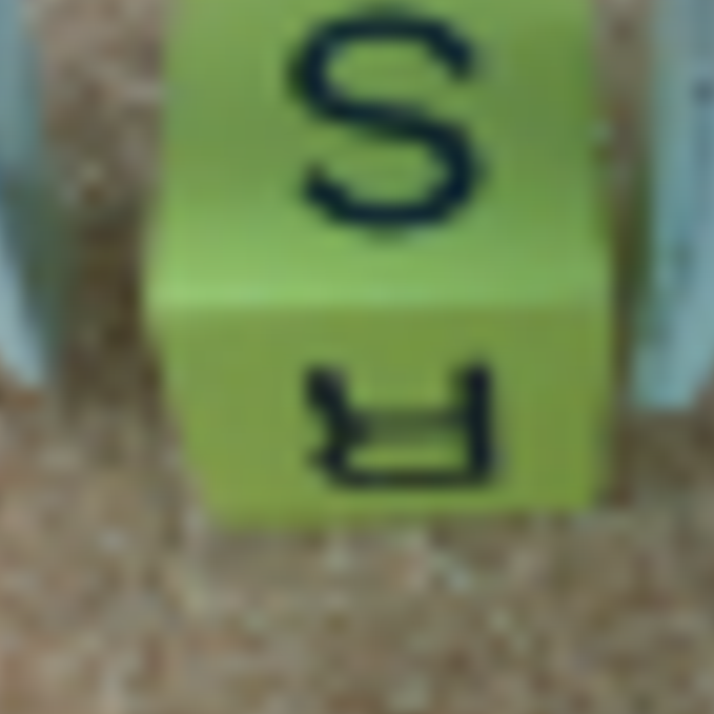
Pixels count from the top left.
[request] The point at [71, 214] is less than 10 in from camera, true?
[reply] yes
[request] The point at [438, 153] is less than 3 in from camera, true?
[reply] no
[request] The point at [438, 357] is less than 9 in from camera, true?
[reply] yes
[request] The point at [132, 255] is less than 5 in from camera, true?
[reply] no
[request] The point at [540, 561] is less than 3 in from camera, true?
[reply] no
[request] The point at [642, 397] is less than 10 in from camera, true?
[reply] yes
